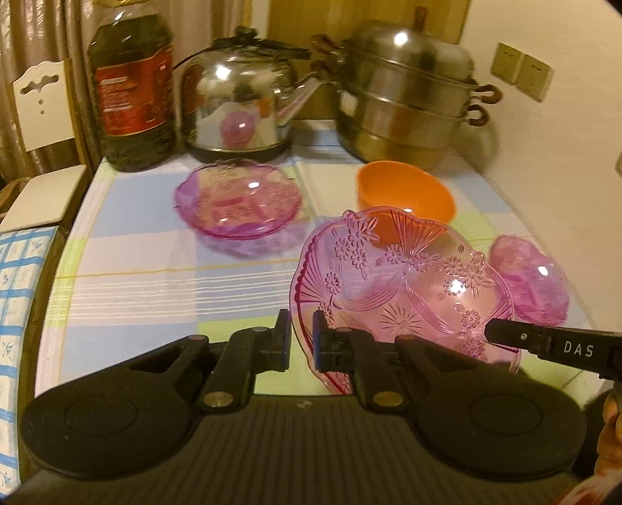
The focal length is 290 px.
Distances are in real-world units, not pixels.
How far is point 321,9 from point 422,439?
69.0 cm

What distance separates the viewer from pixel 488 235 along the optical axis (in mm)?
461

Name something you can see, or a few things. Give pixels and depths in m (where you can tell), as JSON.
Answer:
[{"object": "checked cloth", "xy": [148, 280], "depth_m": 0.325}, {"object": "white chair", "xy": [39, 117]}, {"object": "stacked steel steamer", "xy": [408, 97], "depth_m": 0.427}, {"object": "steel kettle", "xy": [241, 97], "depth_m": 0.432}, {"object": "oil bottle", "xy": [132, 93], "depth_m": 0.360}, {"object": "large pink glass plate", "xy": [404, 291]}]

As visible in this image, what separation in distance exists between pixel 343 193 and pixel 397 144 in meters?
0.144

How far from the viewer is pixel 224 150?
47.9 cm

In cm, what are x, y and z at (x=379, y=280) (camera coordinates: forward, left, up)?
(23.1, -6.2, -2.8)

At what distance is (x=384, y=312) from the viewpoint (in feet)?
0.722

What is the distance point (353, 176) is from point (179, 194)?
0.310 meters

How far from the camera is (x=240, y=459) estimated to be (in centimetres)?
4.1

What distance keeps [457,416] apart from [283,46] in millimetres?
614

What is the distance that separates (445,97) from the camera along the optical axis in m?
0.419

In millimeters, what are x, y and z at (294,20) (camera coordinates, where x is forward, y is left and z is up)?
(478, 20, 477)

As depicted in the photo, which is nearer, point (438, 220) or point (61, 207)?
point (438, 220)

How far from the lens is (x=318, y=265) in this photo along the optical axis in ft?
0.661

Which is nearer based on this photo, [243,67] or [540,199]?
[243,67]

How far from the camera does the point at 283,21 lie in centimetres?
47.6

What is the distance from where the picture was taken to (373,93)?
447 millimetres

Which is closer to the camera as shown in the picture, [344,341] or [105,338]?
[344,341]
